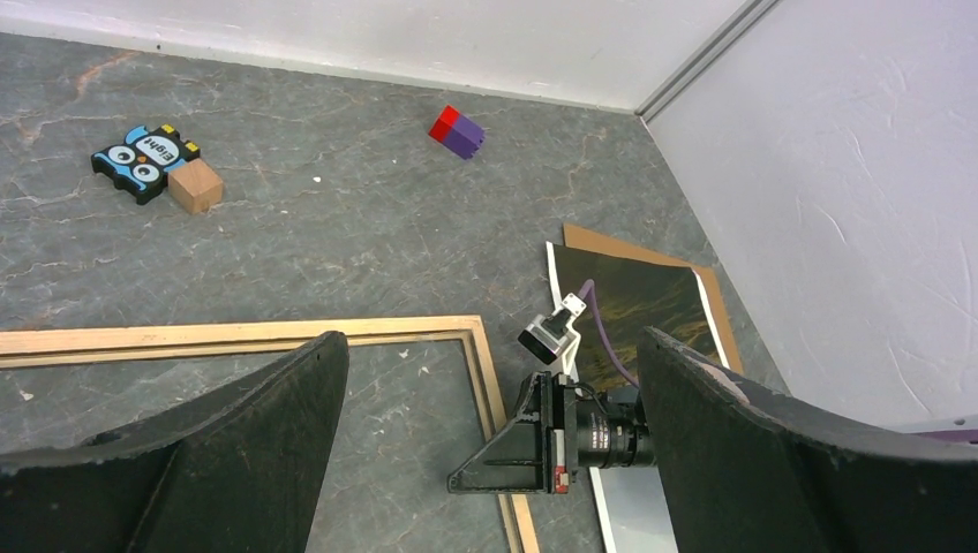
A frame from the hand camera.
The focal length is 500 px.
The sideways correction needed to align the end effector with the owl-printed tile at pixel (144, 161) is 29.2 centimeters left.
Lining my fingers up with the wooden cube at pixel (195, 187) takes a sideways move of 25.0 centimeters left.
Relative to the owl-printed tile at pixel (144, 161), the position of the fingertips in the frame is lower.
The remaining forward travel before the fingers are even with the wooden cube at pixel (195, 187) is 24.4 centimeters.
